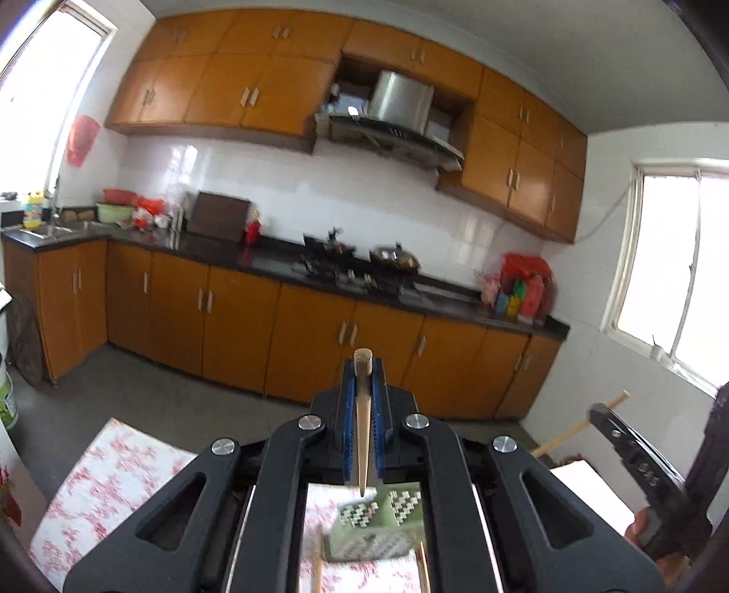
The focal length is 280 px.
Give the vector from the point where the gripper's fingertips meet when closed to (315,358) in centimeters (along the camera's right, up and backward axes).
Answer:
(-25.0, -28.5, -128.1)

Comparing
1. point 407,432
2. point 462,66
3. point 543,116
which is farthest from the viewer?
point 543,116

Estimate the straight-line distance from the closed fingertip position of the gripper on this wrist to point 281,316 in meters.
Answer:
1.265

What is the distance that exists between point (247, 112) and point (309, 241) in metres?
0.849

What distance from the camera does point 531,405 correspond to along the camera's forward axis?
1754 millimetres

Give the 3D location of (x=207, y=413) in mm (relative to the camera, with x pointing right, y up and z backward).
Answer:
(-798, -593, -1183)

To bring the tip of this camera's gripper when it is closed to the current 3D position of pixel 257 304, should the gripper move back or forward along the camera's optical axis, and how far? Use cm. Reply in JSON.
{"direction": "forward", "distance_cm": 116.4}

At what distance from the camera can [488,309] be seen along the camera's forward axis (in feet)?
6.075

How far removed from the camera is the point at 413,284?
1.916 m

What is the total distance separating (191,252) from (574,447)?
8.378 ft

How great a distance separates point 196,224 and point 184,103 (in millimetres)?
819

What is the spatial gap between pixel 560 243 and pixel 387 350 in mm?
1672

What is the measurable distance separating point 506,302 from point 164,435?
2270mm

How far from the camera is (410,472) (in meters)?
0.064

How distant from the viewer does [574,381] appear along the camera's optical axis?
144.2cm

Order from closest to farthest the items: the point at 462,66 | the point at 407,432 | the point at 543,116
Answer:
the point at 407,432 < the point at 462,66 < the point at 543,116

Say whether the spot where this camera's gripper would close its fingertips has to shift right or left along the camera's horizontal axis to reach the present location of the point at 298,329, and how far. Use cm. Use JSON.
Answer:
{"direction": "left", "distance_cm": 32.1}

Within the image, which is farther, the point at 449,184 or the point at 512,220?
the point at 512,220

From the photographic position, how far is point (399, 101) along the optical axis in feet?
4.462

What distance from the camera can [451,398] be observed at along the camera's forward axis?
1.601 m

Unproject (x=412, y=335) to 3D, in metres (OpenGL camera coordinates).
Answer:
(0.253, -0.206, -1.449)

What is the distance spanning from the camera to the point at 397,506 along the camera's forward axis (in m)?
0.275

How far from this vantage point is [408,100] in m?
1.362

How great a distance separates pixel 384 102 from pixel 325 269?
105.0cm

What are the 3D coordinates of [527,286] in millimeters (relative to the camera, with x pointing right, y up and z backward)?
(1171, 74, -1770)

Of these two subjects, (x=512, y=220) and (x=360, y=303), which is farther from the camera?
(x=512, y=220)

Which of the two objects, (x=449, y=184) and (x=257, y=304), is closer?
(x=257, y=304)
